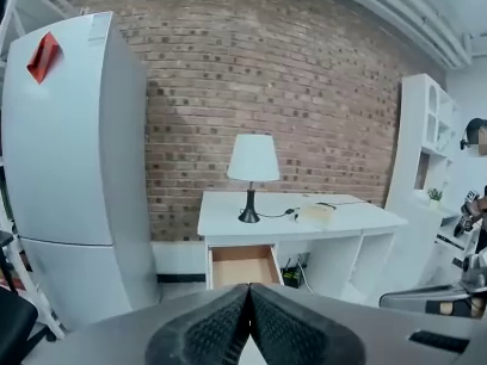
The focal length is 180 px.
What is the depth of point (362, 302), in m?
1.07
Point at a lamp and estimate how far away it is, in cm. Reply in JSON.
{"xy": [253, 160], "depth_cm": 65.0}
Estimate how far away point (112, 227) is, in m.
0.60
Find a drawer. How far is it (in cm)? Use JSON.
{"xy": [229, 264], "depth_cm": 83.6}
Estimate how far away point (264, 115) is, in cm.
114.4
